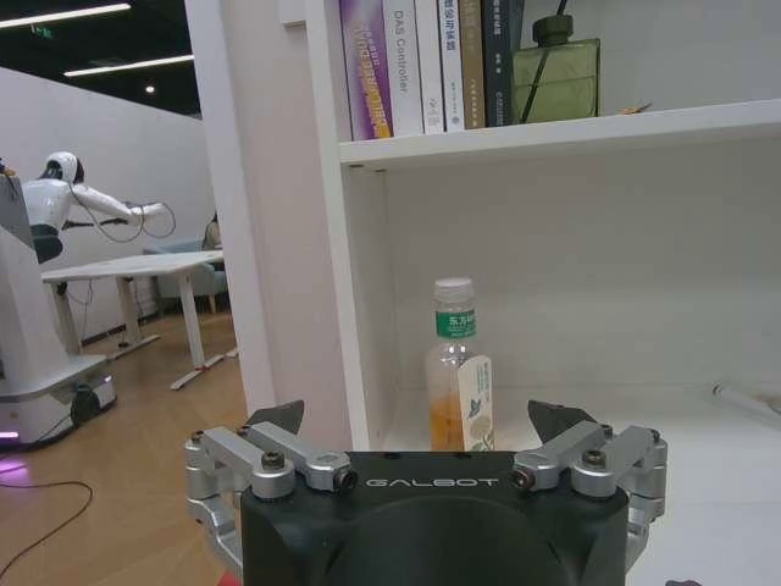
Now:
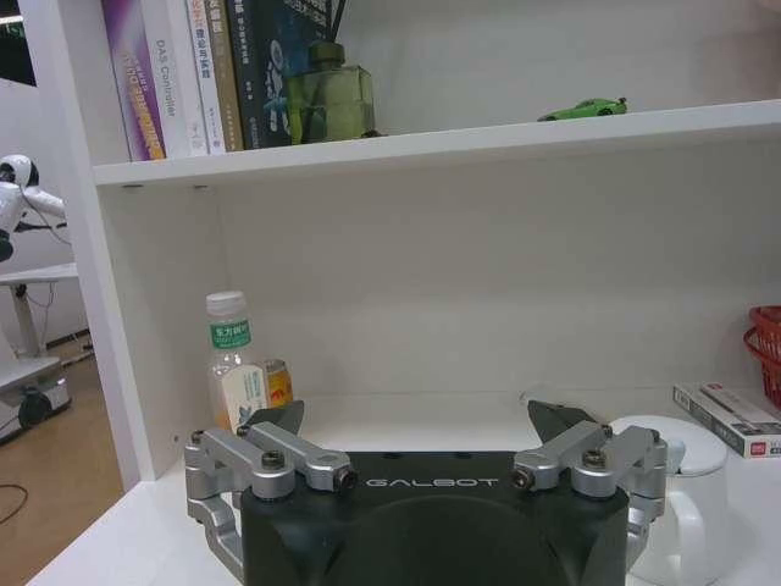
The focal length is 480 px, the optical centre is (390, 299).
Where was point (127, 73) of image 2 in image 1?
[358, 47]
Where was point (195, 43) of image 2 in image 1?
[442, 13]
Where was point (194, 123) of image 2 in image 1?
[432, 99]
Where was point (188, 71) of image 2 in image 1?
[430, 43]
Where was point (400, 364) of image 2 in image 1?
[572, 357]
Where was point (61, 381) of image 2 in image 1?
[108, 378]
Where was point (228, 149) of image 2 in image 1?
[468, 126]
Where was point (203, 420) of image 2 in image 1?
[386, 415]
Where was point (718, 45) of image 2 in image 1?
out of view
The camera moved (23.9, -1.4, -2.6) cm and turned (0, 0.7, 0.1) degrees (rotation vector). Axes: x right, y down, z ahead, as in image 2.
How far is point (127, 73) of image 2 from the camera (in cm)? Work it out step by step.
In image 1: (358, 47)
Lens distortion: small
With the camera's turn undone = (358, 47) rotated by (0, -0.7, -0.1) degrees = (352, 47)
Parallax in x = 352 - 127 = 225 px
Pixels from centre = 352 - 390 = -38 px
Depth = (focal length * move right - pixels from centre * move ahead) / parallax = (480 * 23.9 - (-38) * (-2.6)) / 225 = (11472 - 98.8) / 225 = 11373.2 / 225 = 50.5 cm
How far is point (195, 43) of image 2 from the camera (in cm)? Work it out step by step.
In image 1: (442, 13)
Lens distortion: small
With the camera's turn undone = (442, 13) rotated by (0, -0.7, -0.1) degrees = (436, 13)
Parallax in x = 436 - 195 = 241 px
Pixels from centre = 436 - 390 = 46 px
Depth = (focal length * move right - pixels from centre * move ahead) / parallax = (480 * 23.9 - 46 * (-2.6)) / 241 = (11472 - (-119.6)) / 241 = 11591.6 / 241 = 48.1 cm
